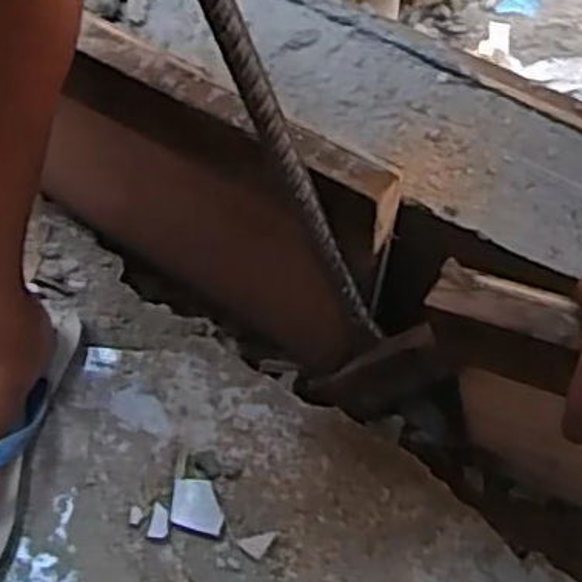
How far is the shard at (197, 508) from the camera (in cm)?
66.8
